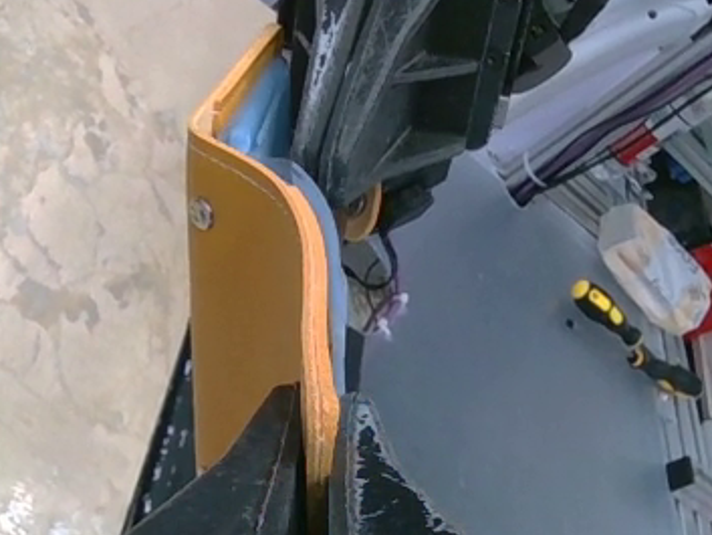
the surface at (111,374) range from camera: 47.4 cm
extra camera distance the surface at (152,190) compared to the surface at (303,348): 43.4 cm
farther object (the surface at (61,475) | the surface at (158,217)): the surface at (158,217)
the surface at (648,378) z-depth: 90.3 cm
the surface at (152,190)–the surface at (61,475) distance: 20.5 cm
the surface at (323,120) observed depth: 18.7 cm
